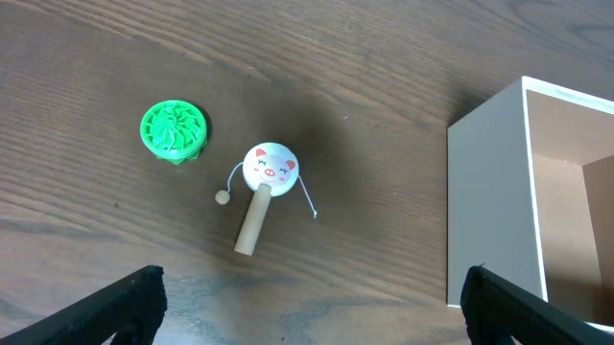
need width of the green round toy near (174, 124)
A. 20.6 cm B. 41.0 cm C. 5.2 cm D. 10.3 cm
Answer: C.
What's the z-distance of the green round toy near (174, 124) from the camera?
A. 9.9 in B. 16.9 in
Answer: A.
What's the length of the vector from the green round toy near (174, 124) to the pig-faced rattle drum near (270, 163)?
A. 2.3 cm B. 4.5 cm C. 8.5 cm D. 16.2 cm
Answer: C.
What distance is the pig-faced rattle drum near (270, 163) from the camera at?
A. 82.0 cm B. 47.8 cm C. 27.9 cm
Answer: C.
